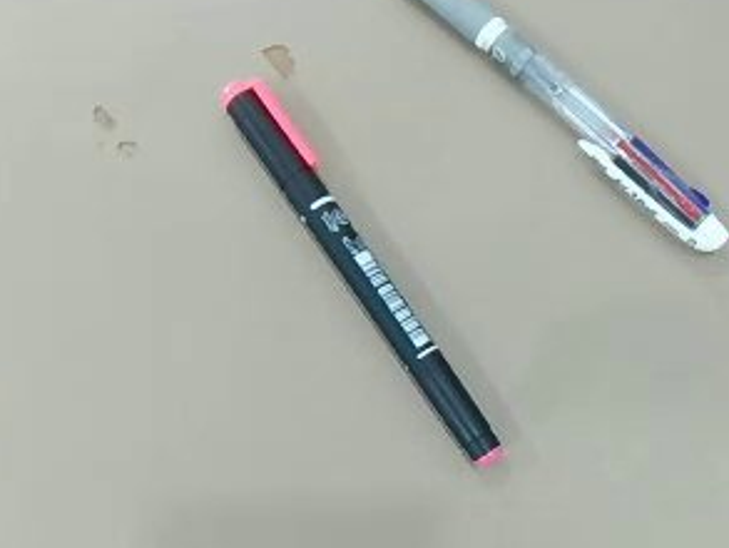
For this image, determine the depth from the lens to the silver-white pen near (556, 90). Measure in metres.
0.255 m.
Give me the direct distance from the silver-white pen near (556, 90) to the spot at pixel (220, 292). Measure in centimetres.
11.3 cm.
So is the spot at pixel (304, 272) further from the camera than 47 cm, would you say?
No.
